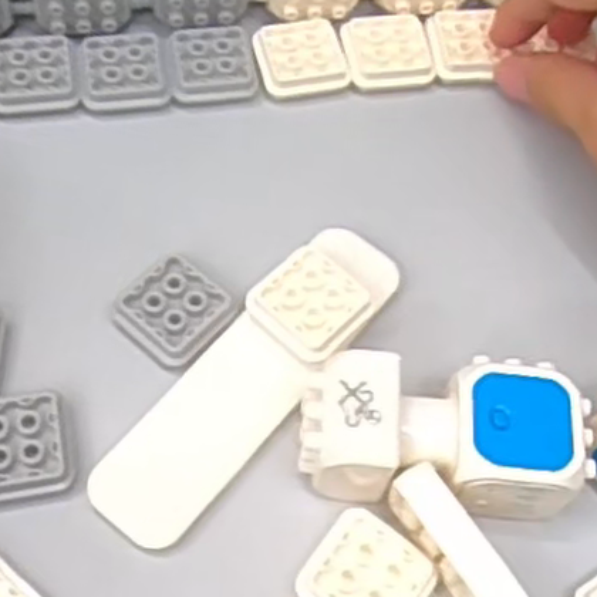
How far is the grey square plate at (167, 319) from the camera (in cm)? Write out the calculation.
Edges: (136, 279), (209, 342)
Real size ≈ 2.6 cm
Size in the image = √((209 − 136)² + (342 − 279)²) = 96 px
Focal length ≈ 1000 px
Distance from the camera = focal length × real size / size in the image = 1000 × 2.6 / 96 = 27.1 cm
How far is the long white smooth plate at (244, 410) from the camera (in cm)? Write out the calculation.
Edges: (367, 241), (115, 529)
Real size ≈ 10.2 cm
Size in the image = √((367 − 115)² + (529 − 241)²) = 383 px
Distance from the camera = focal length × real size / size in the image = 1000 × 10.2 / 383 = 26.6 cm
